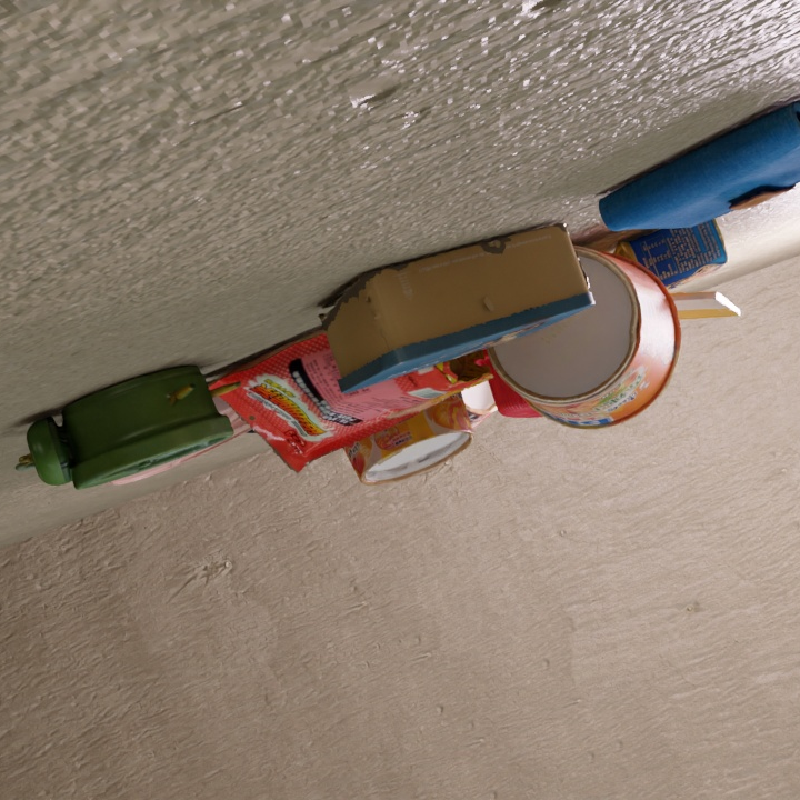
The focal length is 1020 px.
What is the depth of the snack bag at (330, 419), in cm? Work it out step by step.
Endpoints: (274, 452), (483, 351)
Actual size ≈ 18.2 cm
Size in pixels = √((483 - 274)² + (452 - 351)²) = 232 px
Depth = focal length × actual size / size in pixels = 1020 × 18.2 / 232 = 80.0 cm
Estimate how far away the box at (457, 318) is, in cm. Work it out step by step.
Endpoints: (328, 342), (578, 260)
Actual size ≈ 17.1 cm
Size in pixels = √((578 - 328)² + (342 - 260)²) = 263 px
Depth = focal length × actual size / size in pixels = 1020 × 17.1 / 263 = 66.3 cm
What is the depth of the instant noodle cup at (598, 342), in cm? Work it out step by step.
Endpoints: (654, 276), (539, 412)
Actual size ≈ 14.2 cm
Size in pixels = √((654 - 539)² + (412 - 276)²) = 178 px
Depth = focal length × actual size / size in pixels = 1020 × 14.2 / 178 = 81.4 cm
